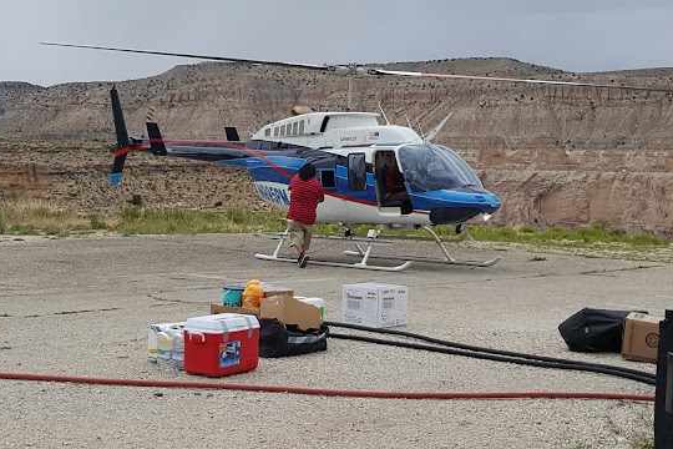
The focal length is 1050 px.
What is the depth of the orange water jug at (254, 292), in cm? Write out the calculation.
Edges: (252, 277), (252, 308)
True size ≈ 30.1 cm
Size in pixels = 308 - 277 = 31 px
Distance = focal length * true size / size in pixels = 1050 * 30.1 / 31 = 1019.5 cm
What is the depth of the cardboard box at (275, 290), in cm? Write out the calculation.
Edges: (263, 290), (294, 290)
True size ≈ 29.8 cm
Size in pixels = 294 - 263 = 31 px
Distance = focal length * true size / size in pixels = 1050 * 29.8 / 31 = 1009.4 cm
